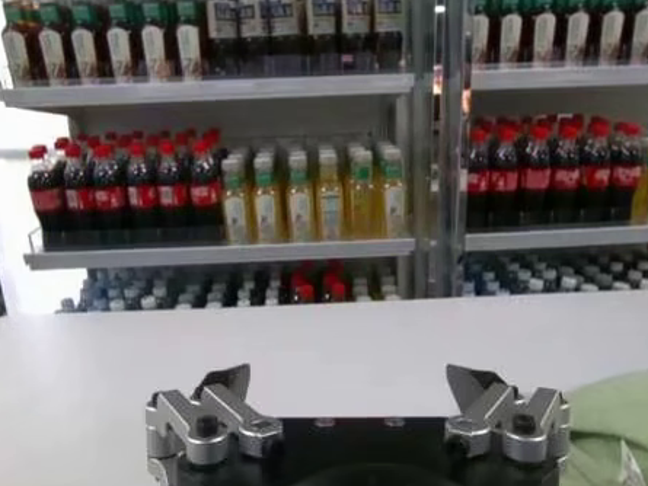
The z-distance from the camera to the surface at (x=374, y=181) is 112.9 cm.
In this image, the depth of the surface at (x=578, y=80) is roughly 104.2 cm.
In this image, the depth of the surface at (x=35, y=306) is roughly 151.8 cm.
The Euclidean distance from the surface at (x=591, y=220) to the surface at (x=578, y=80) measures 32.2 cm.
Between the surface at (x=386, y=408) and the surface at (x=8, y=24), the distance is 111.1 cm.
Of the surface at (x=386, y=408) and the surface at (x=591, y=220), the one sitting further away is the surface at (x=591, y=220).
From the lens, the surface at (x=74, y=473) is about 32.0 cm away.
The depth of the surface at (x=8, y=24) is 100.2 cm.
